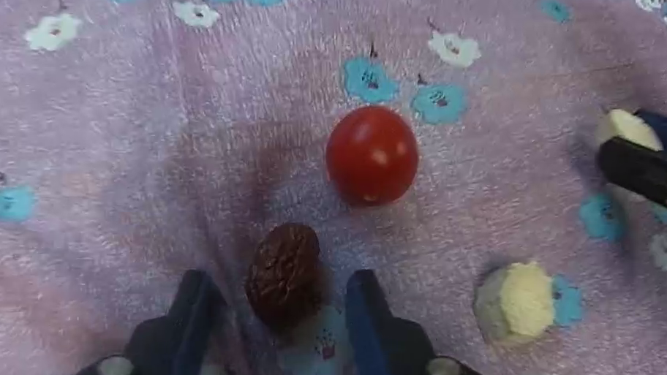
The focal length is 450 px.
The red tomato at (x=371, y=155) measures 2.8 centimeters across.
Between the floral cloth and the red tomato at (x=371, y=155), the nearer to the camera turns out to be the red tomato.
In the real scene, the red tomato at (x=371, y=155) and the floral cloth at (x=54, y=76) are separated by 12.8 centimeters, point to point.
